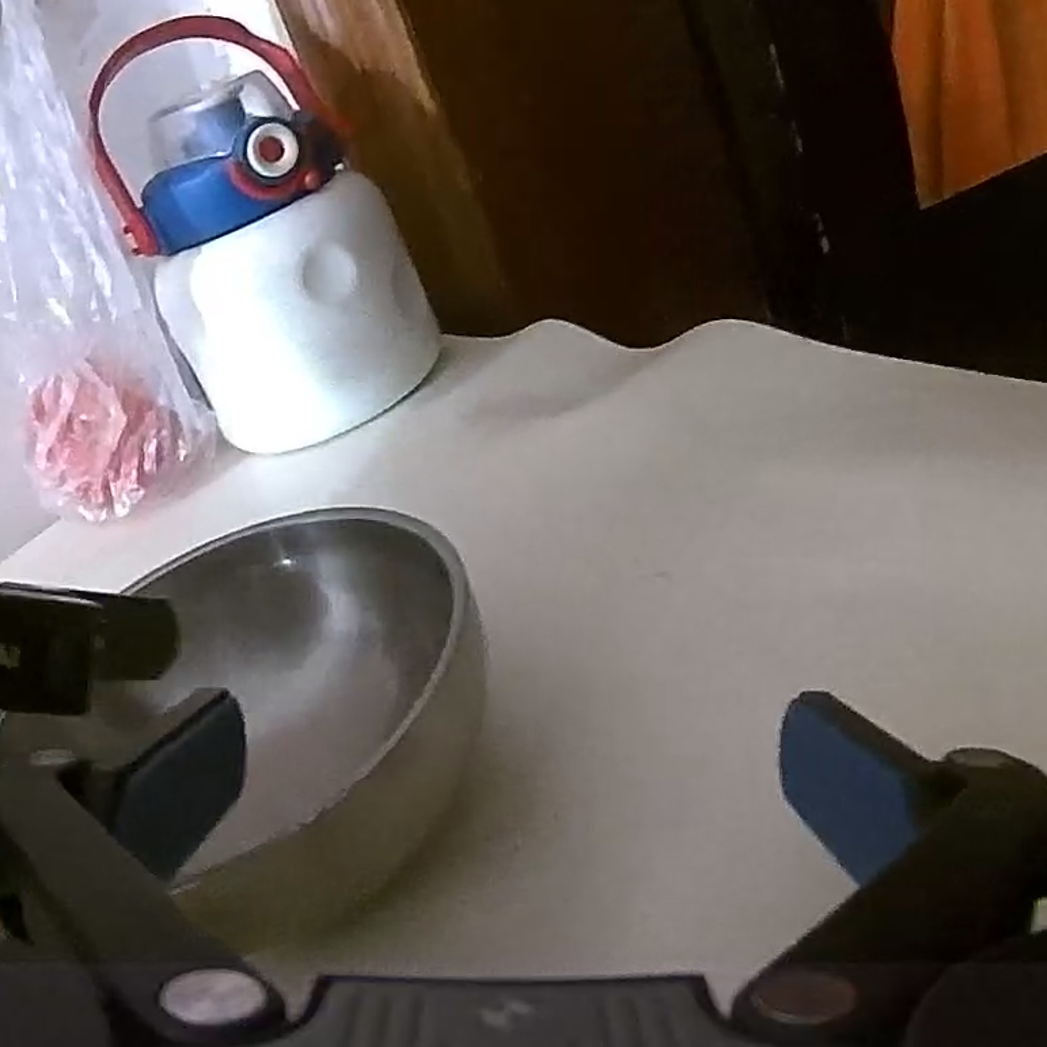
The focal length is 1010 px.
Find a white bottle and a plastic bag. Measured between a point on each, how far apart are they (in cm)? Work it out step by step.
White bottle: at (306, 323), depth ≈ 41.3 cm
Plastic bag: at (117, 416), depth ≈ 41.8 cm
Difference in the image plane ≈ 9.5 cm
Depth difference = 41.8 − 41.3 = 0.5 cm
Distance = √(difference in the image plane² + depth difference²) = √(9.5² + 0.5²) = 9.5 cm
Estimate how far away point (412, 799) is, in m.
0.174
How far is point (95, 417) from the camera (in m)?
0.418
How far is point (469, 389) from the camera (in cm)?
42.6
